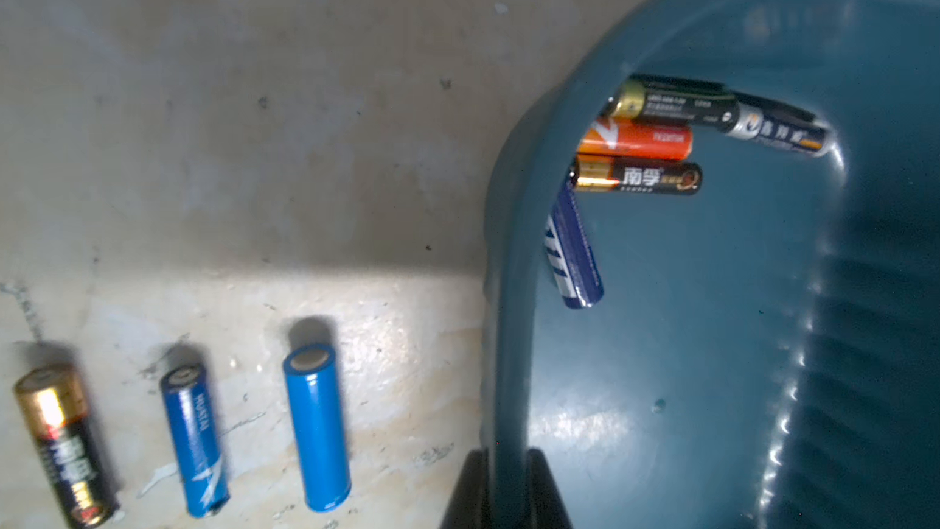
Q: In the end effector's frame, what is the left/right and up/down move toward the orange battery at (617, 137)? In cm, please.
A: The in-plane displacement from the gripper axis to the orange battery at (617, 137) amounts to 2.9 centimeters right and 5.9 centimeters up.
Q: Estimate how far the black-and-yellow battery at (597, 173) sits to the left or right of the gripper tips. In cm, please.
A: Roughly 2.3 centimeters right for the black-and-yellow battery at (597, 173).
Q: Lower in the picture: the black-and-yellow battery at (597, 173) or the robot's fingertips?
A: In the picture, the robot's fingertips appear lower than the black-and-yellow battery at (597, 173).
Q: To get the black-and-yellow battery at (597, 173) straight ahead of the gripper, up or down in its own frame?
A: In the gripper's own frame, pointing straight at the black-and-yellow battery at (597, 173) requires the gripper to move up.
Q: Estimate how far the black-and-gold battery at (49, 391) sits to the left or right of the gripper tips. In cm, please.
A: Roughly 11.2 centimeters left for the black-and-gold battery at (49, 391).
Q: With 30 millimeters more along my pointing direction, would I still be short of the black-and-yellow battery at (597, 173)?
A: Yep.
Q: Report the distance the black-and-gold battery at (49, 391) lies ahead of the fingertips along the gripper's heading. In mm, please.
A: Approx. 9 millimeters.
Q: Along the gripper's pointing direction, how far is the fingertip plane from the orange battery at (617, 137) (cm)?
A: 5.4 centimeters along the approach axis.
